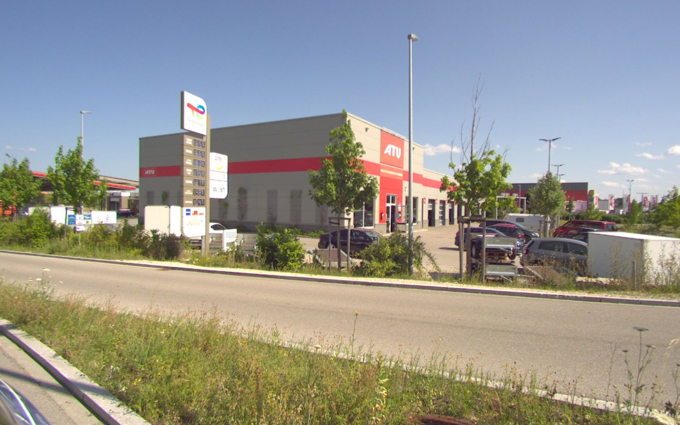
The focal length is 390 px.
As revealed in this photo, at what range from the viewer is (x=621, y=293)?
28.6ft

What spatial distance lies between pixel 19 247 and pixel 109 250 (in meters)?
8.82

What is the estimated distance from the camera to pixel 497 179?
36.0 feet

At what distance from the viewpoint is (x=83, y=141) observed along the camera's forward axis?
75.5 feet

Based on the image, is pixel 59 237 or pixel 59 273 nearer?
pixel 59 273

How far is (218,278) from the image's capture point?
10245 mm

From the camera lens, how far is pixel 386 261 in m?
11.3

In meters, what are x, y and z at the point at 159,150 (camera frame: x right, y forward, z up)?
(-18.16, 39.33, 6.10)

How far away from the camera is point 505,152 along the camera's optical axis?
35.3 ft

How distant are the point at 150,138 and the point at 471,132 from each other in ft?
123

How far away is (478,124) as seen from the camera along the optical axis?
11.2m

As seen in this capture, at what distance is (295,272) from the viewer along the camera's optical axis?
11691 mm

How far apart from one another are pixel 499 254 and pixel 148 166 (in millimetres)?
36992

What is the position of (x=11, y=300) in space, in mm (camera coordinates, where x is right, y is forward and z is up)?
(-5335, 6293, -1394)

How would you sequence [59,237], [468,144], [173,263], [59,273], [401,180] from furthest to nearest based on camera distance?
1. [401,180]
2. [59,237]
3. [173,263]
4. [59,273]
5. [468,144]

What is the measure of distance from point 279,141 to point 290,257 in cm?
2045

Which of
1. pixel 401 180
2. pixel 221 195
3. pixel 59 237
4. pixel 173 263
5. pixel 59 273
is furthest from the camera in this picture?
pixel 401 180

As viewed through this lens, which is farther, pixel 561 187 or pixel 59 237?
pixel 561 187

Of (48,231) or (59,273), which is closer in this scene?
(59,273)

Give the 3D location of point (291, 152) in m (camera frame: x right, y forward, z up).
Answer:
(-3.83, 31.15, 4.63)

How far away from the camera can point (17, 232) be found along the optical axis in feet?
65.2

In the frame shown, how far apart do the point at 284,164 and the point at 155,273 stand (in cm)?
2077

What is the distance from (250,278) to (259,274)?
27 centimetres
